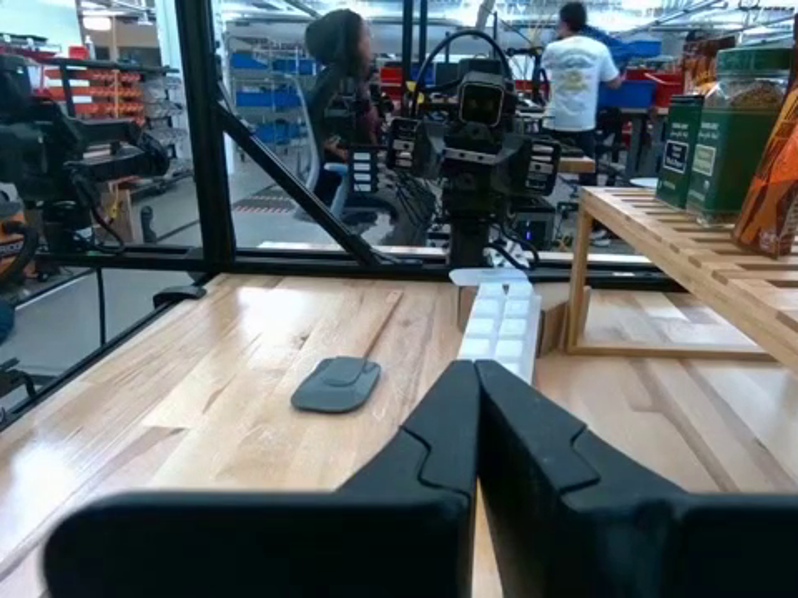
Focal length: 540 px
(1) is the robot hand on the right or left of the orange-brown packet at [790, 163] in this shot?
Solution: left
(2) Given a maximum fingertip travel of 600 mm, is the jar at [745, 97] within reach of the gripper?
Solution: Yes
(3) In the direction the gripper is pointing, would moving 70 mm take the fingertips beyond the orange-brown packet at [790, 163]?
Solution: No
